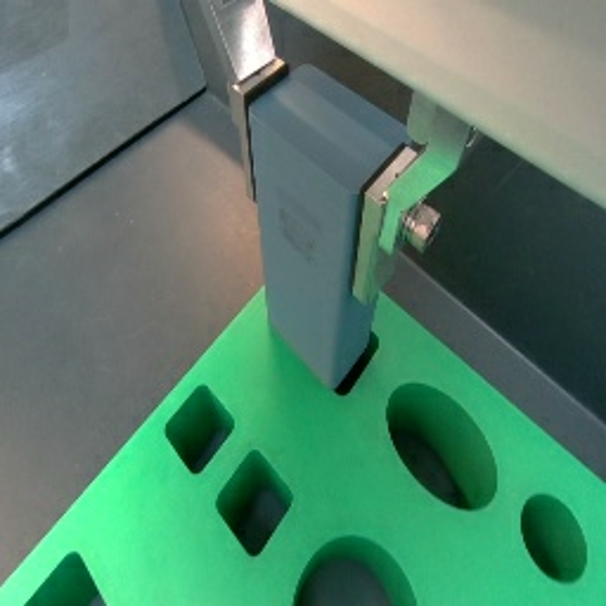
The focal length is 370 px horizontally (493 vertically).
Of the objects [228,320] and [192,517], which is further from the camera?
[228,320]

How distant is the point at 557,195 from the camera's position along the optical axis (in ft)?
0.68

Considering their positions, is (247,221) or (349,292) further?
(247,221)

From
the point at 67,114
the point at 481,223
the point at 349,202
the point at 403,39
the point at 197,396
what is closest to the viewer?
the point at 403,39

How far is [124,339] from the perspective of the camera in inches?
10.22

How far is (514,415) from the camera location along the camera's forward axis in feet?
0.59

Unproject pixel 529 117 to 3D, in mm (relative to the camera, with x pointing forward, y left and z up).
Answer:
(63, -40, 24)

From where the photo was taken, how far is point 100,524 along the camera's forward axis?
0.531 feet

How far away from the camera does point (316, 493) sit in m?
0.17

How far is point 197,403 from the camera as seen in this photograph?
0.20 m

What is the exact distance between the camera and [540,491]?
165 mm

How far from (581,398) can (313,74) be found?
228mm

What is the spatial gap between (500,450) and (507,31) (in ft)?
0.51

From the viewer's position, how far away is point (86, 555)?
0.16 meters

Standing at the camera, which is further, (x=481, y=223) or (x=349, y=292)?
(x=481, y=223)

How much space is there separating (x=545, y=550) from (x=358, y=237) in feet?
0.52

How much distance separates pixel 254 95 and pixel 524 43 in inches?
3.49

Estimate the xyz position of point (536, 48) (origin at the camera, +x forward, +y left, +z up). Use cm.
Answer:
(5.9, -3.9, 3.1)

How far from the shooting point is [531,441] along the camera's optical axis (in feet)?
0.57

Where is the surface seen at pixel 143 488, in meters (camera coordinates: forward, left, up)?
(0.168, 0.070, -0.064)

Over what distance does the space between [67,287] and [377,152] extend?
0.26 m

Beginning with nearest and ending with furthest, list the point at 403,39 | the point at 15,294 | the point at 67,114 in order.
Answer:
the point at 403,39 → the point at 15,294 → the point at 67,114

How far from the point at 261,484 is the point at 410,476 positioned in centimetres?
8.2
